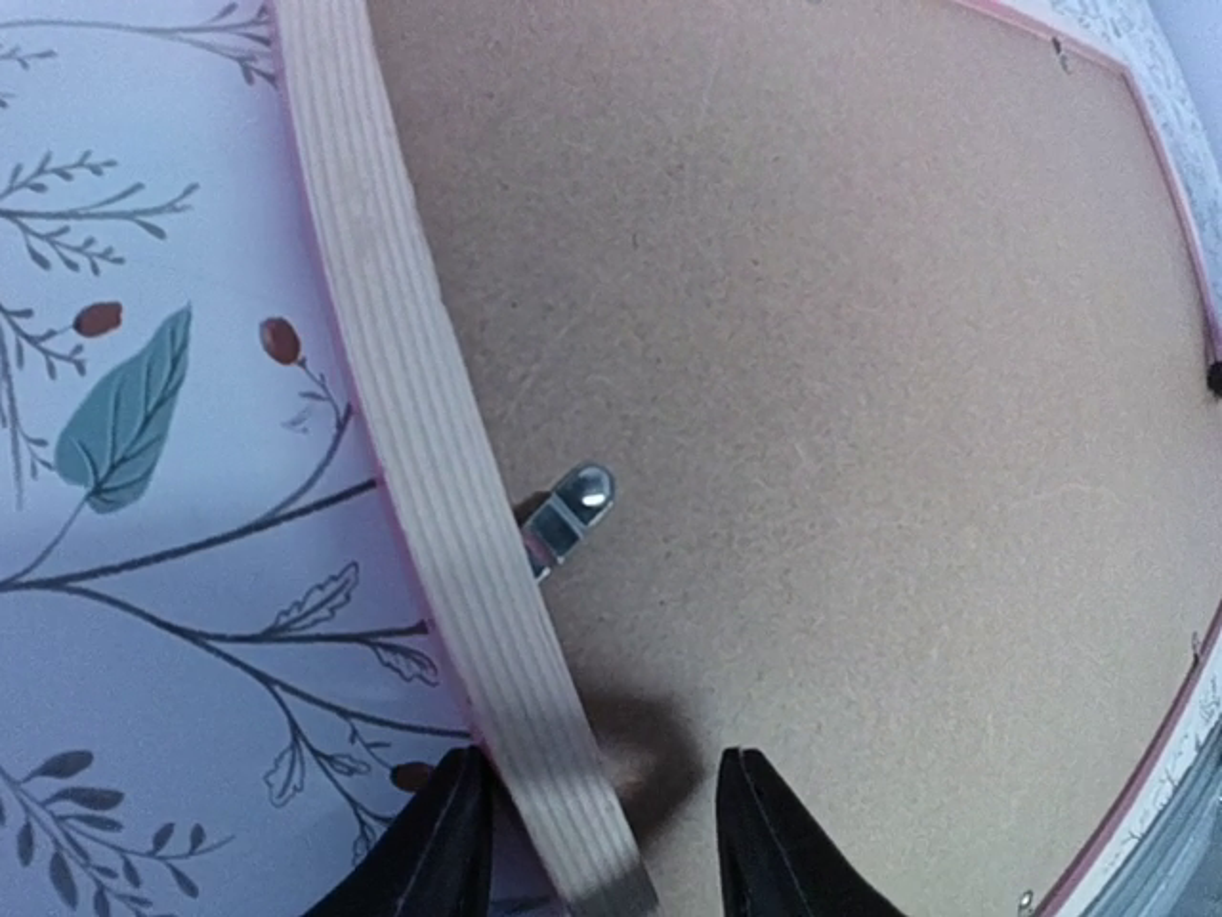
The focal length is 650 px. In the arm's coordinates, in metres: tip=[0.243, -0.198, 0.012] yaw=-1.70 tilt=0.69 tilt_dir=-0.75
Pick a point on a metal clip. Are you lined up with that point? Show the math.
Metal clip: at (558, 516)
Going straight down, the gripper lands at: (606, 778)
Error right in the picture ≈ -0.004 m
Error up in the picture ≈ 0.042 m
Picture right, in the arm's axes = (cos(yaw), sin(yaw)) = (cos(-1.70), sin(-1.70)) = (-0.129, -0.992)
Picture up, in the arm's axes = (-sin(yaw), cos(yaw)) = (0.992, -0.129)
Move = error right × picture right + error up × picture up = -0.004 × (-0.129, -0.992) + 0.042 × (0.992, -0.129) = (0.042, -0.001) m
Target = tip + move = (0.243, -0.198) + (0.042, -0.001) = (0.285, -0.199) m
Distance to move = √(0.042² + (-0.001)²) = 0.042 m
Lined up (within 0.02 m)? 0.042 ≥ 0.02, so no
